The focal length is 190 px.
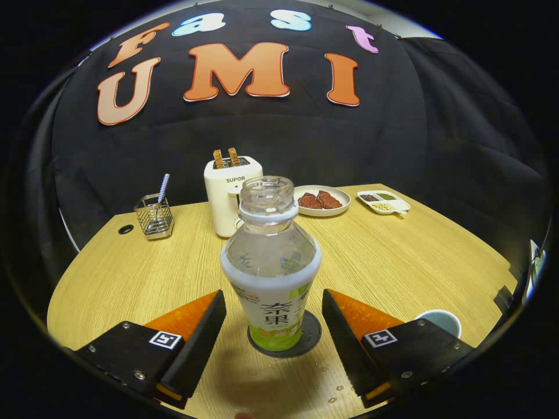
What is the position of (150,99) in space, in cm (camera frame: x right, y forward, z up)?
(-41.4, 40.9, 42.3)

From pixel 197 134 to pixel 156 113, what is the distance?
178mm

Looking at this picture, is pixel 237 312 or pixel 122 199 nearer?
pixel 237 312

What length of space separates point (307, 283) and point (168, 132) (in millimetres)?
628

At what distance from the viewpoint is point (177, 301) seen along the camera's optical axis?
235mm

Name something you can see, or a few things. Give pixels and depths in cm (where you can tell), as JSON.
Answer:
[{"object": "wooden table", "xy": [398, 262], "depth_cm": 31.5}, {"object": "white toaster", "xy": [230, 194], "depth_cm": 33.9}, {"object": "clear uncapped bottle", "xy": [270, 267]}, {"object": "wire holder", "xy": [154, 216]}, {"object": "cup", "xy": [441, 322]}, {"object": "divided dish", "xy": [384, 202], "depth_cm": 53.3}]

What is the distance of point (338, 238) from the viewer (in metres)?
0.39

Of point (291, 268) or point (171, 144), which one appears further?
point (171, 144)

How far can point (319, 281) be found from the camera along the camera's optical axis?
11.31 inches

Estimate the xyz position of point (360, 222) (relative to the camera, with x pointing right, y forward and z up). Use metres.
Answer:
(0.202, 0.448, -0.036)

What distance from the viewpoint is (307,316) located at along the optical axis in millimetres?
221

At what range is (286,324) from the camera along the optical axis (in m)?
0.13

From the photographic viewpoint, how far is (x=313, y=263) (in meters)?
0.10

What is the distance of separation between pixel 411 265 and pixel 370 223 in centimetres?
17.2

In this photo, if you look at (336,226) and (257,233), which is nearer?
(257,233)

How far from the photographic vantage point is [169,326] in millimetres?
76

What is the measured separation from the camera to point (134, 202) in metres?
0.54

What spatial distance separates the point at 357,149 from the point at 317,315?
71.5 cm
